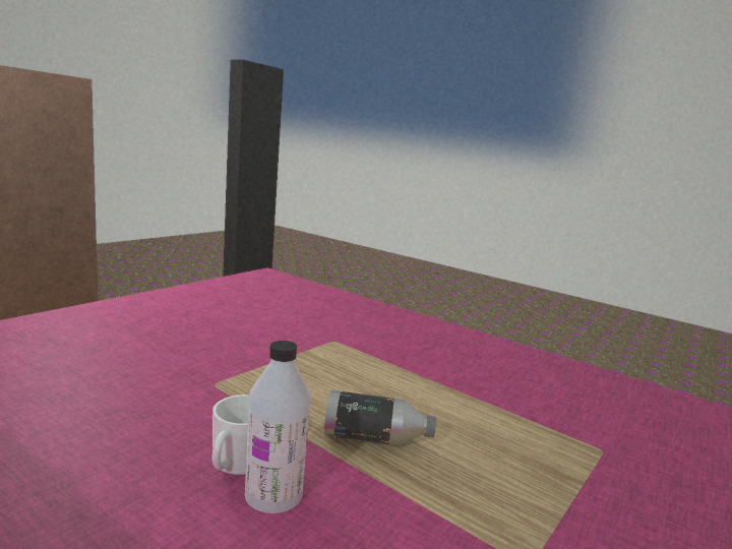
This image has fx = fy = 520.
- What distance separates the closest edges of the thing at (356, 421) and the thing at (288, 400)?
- 8.9 cm
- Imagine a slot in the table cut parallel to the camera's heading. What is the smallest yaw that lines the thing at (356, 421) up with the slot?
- 87 deg
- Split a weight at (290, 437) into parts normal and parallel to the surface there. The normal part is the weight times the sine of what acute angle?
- 0 deg
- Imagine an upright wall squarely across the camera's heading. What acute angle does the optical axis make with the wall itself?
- 76 deg
